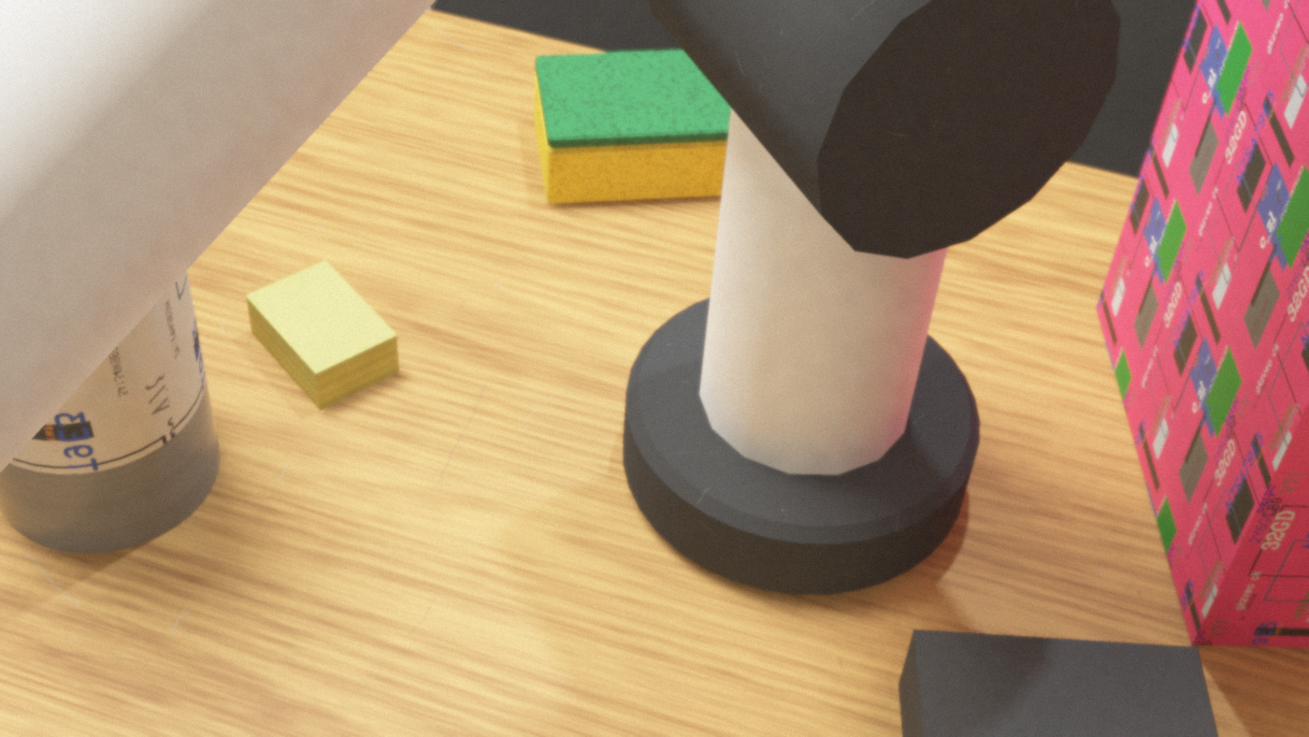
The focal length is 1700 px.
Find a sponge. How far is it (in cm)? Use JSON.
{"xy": [628, 127], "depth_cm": 68.6}
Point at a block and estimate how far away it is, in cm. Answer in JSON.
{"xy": [323, 335], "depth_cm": 61.6}
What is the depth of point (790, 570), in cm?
55.6
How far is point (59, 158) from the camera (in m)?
0.230
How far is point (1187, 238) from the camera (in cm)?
57.9
